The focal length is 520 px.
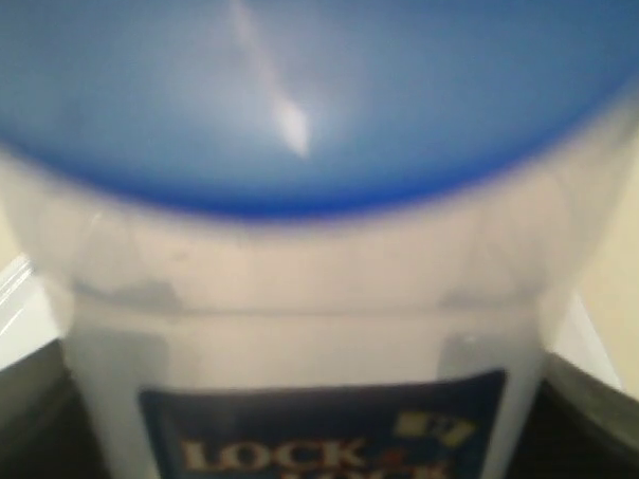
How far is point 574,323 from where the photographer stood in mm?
221

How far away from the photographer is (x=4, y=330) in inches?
8.81

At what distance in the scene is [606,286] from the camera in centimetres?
24.5

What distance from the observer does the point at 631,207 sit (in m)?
0.302

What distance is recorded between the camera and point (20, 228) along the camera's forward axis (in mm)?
295

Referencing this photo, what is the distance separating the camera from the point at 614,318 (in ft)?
0.745

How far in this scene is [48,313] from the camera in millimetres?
233

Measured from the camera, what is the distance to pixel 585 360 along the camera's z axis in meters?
0.205
